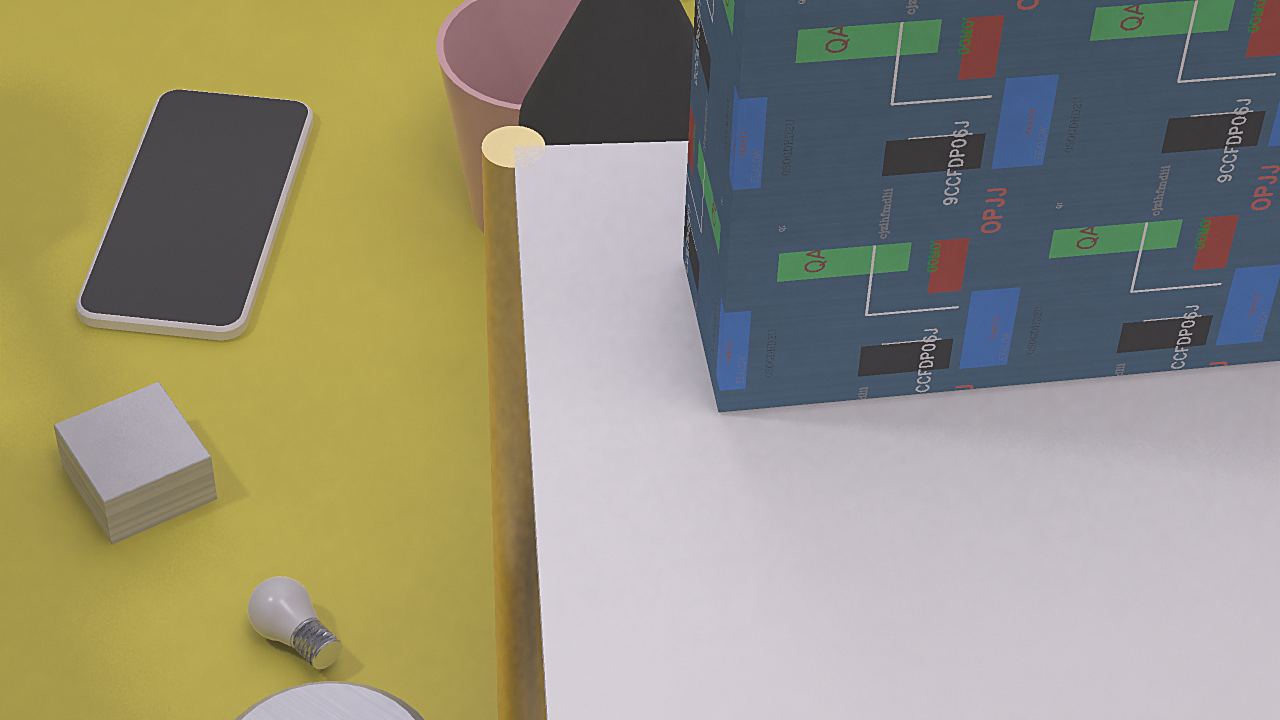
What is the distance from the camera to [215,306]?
1069 mm

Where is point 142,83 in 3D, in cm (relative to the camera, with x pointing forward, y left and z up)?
(118.2, 23.0, 12.8)

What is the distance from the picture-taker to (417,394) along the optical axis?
3.438ft

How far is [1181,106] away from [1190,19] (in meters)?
0.025

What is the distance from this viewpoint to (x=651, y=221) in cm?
67.9

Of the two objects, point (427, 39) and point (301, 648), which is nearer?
point (301, 648)

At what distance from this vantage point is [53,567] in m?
0.980

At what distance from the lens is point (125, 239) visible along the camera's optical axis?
109.6 cm

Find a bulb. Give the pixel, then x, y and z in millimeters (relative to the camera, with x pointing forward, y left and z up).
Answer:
(292, 620), at (940, 128, -96)

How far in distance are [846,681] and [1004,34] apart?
0.486 ft

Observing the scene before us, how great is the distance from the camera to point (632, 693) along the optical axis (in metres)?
0.570

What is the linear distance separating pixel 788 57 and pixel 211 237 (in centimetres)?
58.8

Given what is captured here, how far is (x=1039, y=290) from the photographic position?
61.5cm

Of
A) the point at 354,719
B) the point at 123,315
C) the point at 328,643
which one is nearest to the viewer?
the point at 354,719

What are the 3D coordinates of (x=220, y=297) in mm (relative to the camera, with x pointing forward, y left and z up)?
(1073, 176, 26)

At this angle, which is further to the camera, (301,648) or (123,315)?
(123,315)

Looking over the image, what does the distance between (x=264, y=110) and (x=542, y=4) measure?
0.148m

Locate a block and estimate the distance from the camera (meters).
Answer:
(135, 462), 0.984 meters

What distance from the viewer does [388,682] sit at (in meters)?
0.945
